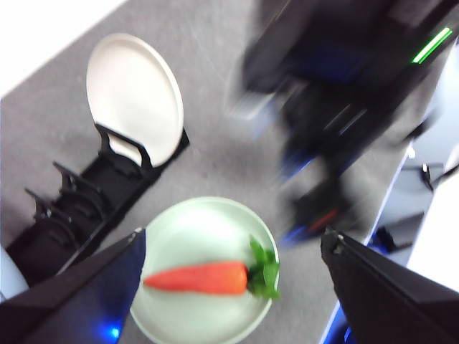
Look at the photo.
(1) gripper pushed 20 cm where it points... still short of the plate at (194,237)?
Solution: Yep.
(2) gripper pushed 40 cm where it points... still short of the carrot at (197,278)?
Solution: Nope.
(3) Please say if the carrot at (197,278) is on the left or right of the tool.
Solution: Left.
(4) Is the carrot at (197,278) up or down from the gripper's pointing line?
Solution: Down.
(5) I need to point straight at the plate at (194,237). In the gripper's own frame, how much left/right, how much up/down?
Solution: Left: 6 cm; down: 18 cm.
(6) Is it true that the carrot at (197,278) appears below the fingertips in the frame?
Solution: Yep.
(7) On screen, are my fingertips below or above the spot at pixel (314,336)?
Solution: Above.
